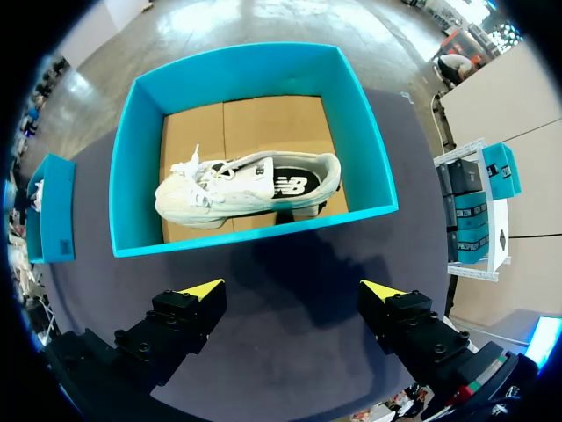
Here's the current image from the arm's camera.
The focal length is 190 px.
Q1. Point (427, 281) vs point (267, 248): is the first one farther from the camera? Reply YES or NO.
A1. YES

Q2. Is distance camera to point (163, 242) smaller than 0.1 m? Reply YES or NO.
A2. NO

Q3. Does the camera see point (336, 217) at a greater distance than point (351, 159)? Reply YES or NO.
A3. NO

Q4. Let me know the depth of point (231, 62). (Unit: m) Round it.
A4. about 0.22 m

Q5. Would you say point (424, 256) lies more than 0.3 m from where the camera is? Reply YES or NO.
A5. YES

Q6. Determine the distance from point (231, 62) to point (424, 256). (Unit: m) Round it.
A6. about 0.58 m

